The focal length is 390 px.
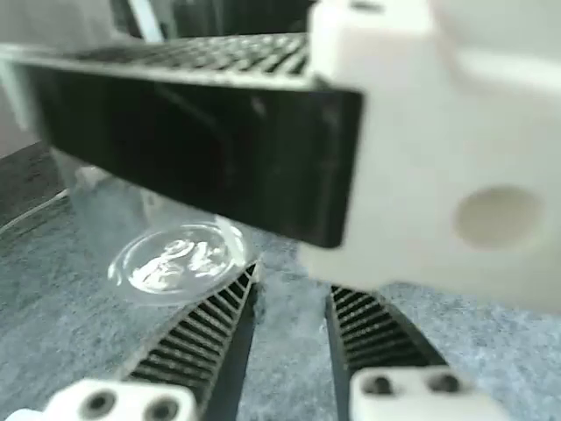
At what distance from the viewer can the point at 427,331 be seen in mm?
222

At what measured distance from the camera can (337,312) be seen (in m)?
0.110

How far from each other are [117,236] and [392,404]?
274mm

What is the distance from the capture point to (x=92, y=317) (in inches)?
9.83

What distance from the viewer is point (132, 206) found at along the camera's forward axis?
33.1cm

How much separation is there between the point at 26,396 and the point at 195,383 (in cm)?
18.9

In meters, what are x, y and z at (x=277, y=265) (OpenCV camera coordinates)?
(-0.002, 0.037, 0.268)

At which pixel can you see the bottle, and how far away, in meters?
(180, 258), 0.280 meters

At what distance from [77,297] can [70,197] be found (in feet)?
0.399

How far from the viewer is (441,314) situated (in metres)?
0.229

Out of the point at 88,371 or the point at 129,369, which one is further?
the point at 88,371

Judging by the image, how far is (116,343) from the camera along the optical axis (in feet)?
0.769

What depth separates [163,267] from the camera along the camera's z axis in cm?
27.5

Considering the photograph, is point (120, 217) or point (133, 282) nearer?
point (133, 282)

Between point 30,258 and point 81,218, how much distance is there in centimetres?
4.7

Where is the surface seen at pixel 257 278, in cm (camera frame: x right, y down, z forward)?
(-0.8, 2.2, 12.7)

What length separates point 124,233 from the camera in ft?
1.007
